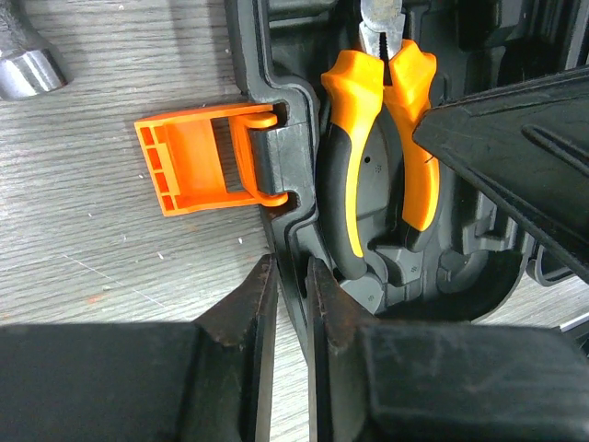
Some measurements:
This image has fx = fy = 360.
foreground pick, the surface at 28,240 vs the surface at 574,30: The surface at 28,240
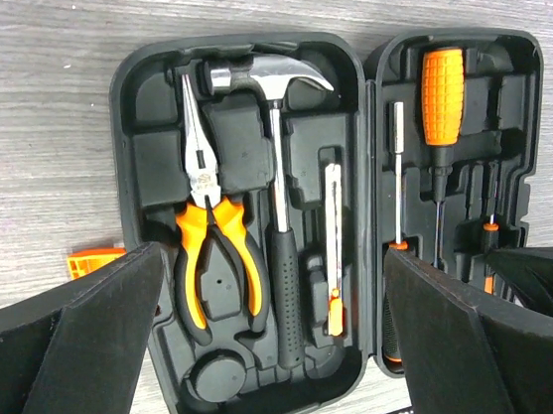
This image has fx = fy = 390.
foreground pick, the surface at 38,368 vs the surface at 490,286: The surface at 38,368
